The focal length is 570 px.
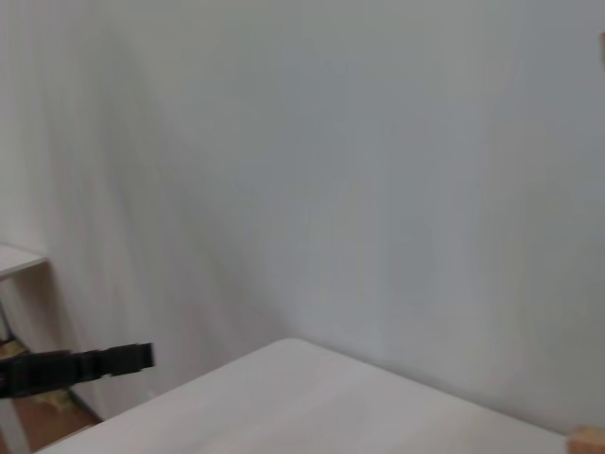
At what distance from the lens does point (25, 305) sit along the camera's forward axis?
2.160 m

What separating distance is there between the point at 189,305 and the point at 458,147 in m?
0.696

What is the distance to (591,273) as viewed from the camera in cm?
43.3

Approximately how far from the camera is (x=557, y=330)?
472 mm

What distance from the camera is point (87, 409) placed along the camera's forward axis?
2.032m

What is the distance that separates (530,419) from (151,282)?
2.710ft

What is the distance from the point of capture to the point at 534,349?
49.5 centimetres

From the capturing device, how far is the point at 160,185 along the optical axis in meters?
0.999

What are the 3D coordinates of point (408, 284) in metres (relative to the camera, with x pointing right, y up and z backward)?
(0.103, -0.058, -0.593)

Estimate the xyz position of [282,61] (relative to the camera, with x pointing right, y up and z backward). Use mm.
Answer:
(-30, 188, -645)

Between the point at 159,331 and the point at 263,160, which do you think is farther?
the point at 159,331

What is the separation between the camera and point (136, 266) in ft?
3.943

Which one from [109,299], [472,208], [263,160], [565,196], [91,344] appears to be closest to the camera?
[565,196]

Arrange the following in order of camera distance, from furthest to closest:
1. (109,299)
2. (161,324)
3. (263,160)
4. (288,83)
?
(109,299) > (161,324) > (263,160) > (288,83)

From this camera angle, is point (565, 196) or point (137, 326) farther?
point (137, 326)

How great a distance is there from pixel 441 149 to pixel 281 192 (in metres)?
0.267

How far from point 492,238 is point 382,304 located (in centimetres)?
17.8

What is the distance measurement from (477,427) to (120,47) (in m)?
0.792

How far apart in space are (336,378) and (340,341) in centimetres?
6.0

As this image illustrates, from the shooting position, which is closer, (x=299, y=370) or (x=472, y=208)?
(x=472, y=208)

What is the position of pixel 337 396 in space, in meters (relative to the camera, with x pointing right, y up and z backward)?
(0.031, -0.186, -0.636)

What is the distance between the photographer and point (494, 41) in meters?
0.437

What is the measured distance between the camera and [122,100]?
1.006 metres
